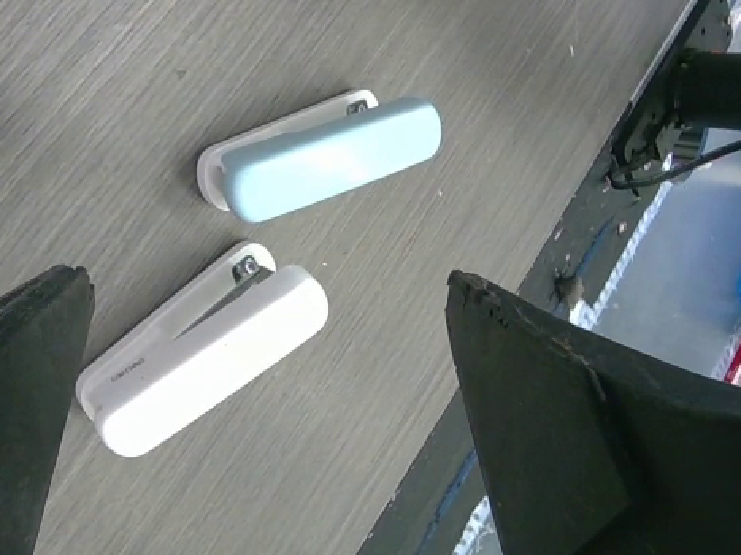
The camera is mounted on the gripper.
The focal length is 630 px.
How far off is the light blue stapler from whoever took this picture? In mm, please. roughly 256 millimetres
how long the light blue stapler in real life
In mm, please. roughly 110 millimetres
